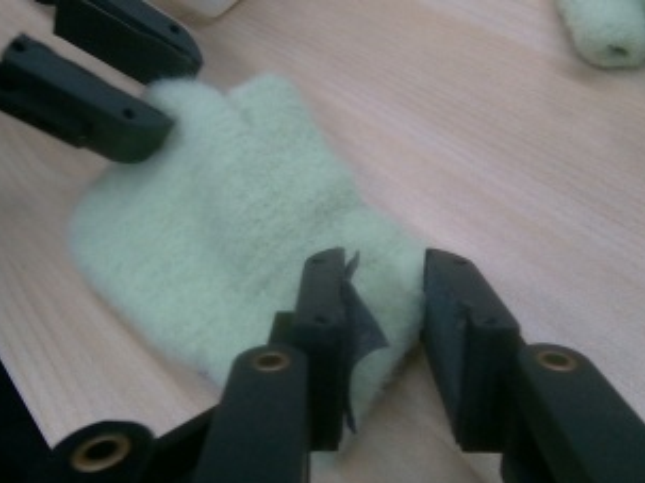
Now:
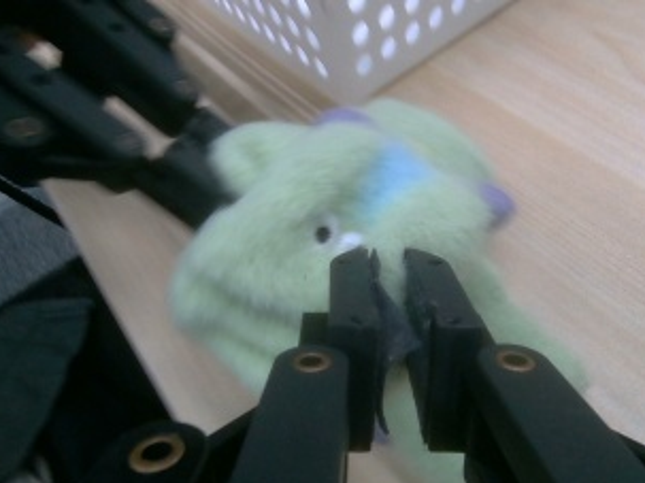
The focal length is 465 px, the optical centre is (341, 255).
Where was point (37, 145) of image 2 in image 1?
moved
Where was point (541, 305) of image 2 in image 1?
[428, 202]
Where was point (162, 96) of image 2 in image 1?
moved
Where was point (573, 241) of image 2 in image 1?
[465, 126]
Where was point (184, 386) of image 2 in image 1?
[31, 347]
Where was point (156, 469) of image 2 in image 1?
on the gripper
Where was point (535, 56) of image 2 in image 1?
out of view
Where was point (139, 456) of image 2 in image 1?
on the gripper
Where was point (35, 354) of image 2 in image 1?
out of view
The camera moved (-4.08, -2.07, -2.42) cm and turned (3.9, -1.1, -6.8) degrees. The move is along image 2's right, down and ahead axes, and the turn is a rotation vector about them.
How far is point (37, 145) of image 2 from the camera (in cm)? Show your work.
Same point in image 1: it moved, so can't triangulate
Estimated depth ~ 10.7 cm
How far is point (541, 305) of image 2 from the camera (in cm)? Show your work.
Same point in image 1: (428, 202)
Lens distortion: small
Corrected for the turn = (428, 202) rotated by (-3.9, 1.1, 6.8) degrees = (441, 245)
Parallax in x = 441 - 541 = -100 px
Pixels from centre = 441 - 341 = 100 px
Depth = (focal length * move right - pixels from centre * move ahead) / parallax = (465 * (-4.08) - 100 * (-2.42)) / (-100) = (-1897.2 - (-242)) / (-100) = -1655.2 / (-100) = 16.6 cm
